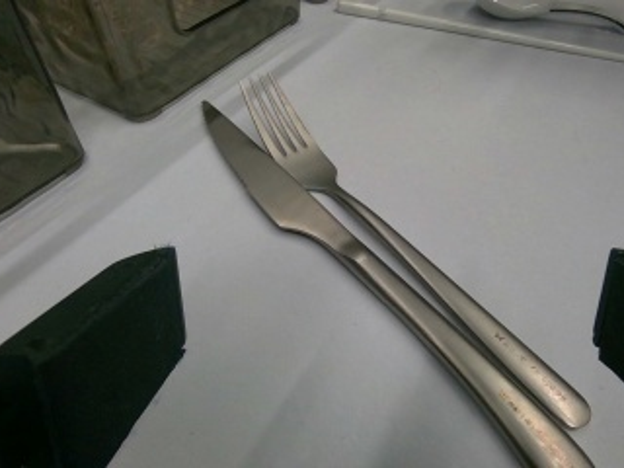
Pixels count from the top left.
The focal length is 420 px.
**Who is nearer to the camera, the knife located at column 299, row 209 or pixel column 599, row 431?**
Pixel column 599, row 431

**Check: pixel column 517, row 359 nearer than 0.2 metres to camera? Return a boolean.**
True

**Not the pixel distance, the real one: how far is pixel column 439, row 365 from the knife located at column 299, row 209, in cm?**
About 8.5 centimetres

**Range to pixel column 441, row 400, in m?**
About 0.136 metres

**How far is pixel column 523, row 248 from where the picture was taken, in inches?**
About 6.9 inches

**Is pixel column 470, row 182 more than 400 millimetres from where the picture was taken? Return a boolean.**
False

